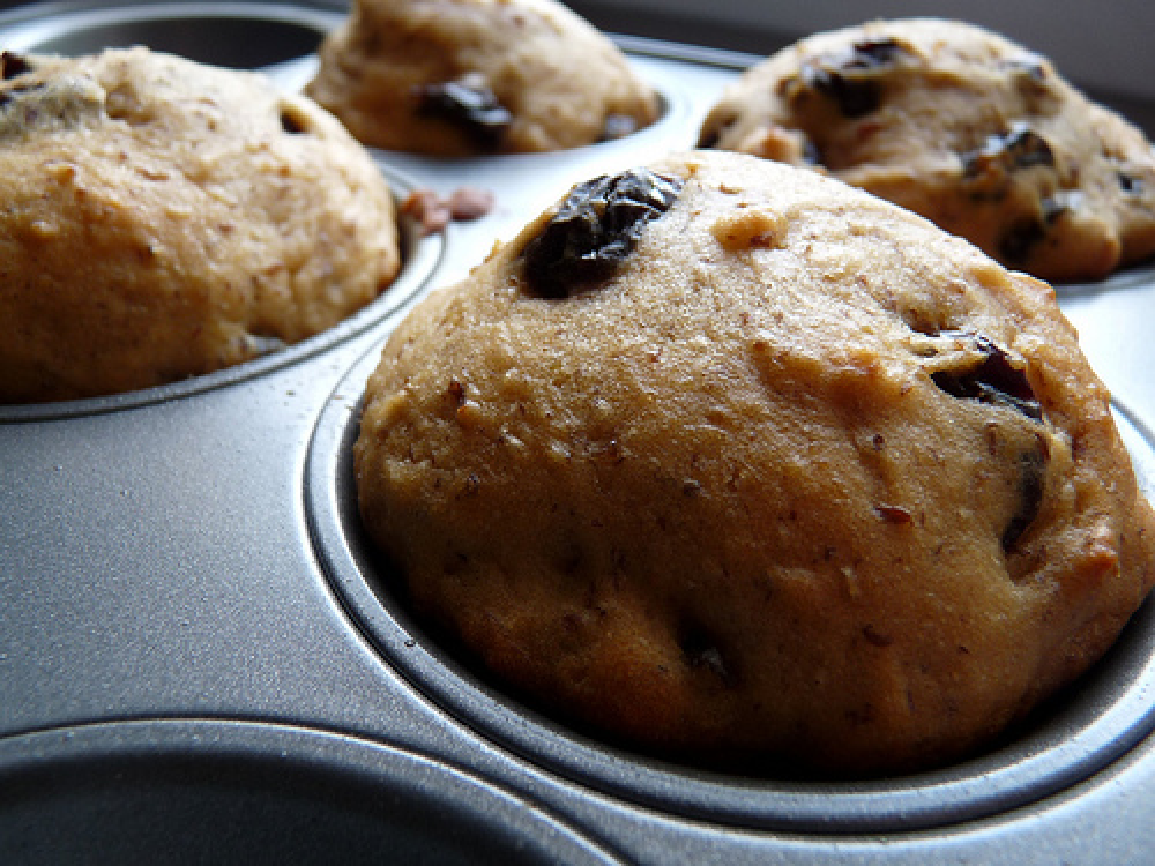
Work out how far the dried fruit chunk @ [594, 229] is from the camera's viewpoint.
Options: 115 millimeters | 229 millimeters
115 millimeters
